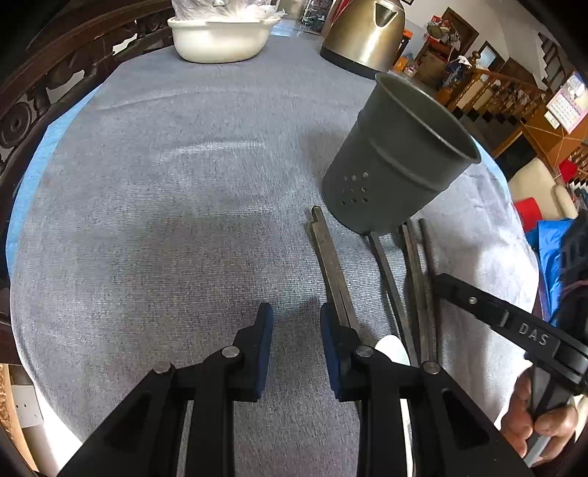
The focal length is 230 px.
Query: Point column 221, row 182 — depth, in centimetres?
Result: The camera is 15.8 cm from point column 221, row 182.
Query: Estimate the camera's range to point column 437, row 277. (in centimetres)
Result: It's roughly 15.1 cm from the lens.
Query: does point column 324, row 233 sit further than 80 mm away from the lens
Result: Yep.
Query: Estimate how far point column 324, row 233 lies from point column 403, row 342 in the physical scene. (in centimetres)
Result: approx 10.0 cm
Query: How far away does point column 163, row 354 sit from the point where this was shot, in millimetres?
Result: The depth is 105 mm.
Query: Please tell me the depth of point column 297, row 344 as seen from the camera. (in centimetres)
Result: It's about 12.8 cm away.
